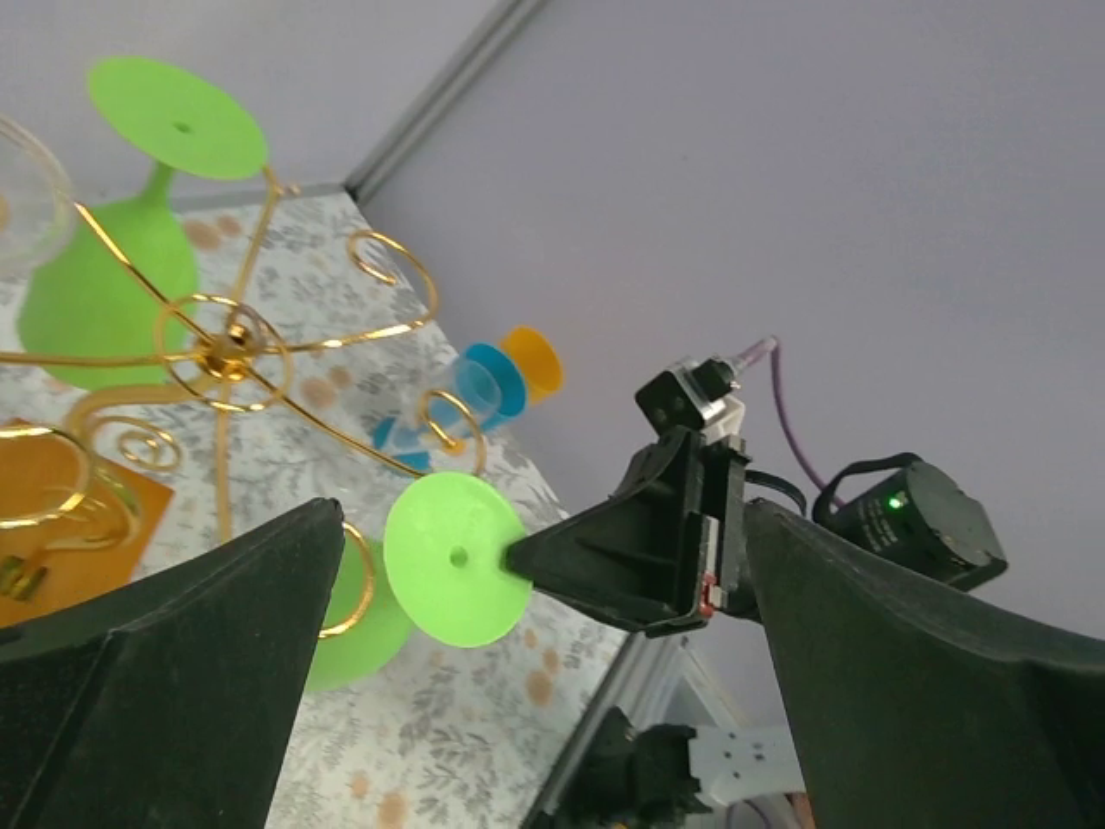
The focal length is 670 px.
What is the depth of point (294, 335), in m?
0.728
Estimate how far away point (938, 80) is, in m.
0.636
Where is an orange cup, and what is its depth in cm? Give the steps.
Pixel: (527, 346)
Endpoints: (518, 327), (549, 395)
Size in pixels = sqrt((549 - 518)^2 + (395 - 327)^2) = 75 px
Actual size ≈ 8.3 cm
Distance from the camera = focal length * actual size / size in pixels = 670 * 8.3 / 75 = 74.1 cm
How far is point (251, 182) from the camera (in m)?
0.781
